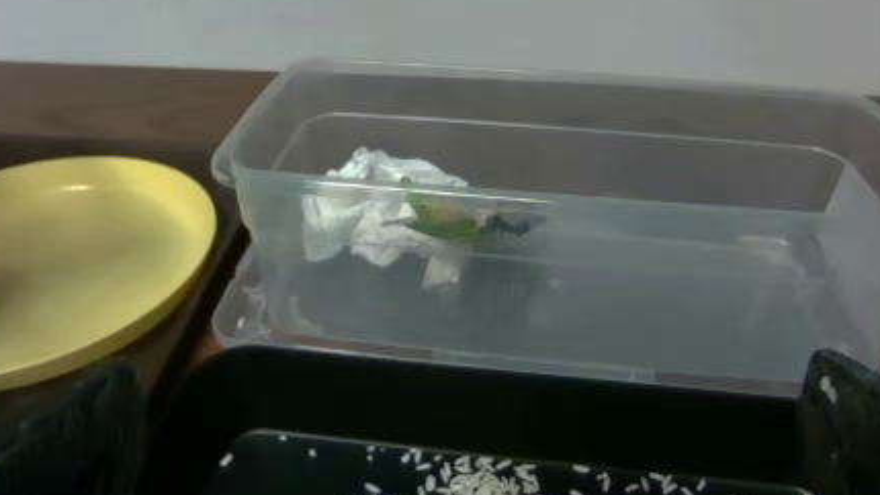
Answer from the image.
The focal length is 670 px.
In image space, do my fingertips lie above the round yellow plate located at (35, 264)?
No.
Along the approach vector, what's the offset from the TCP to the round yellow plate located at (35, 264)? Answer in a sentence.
Looking down the gripper's axis, the fingertips are behind the round yellow plate by 23.6 centimetres.
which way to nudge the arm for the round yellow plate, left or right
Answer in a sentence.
Horizontally, the round yellow plate is offset from the gripper to the left.
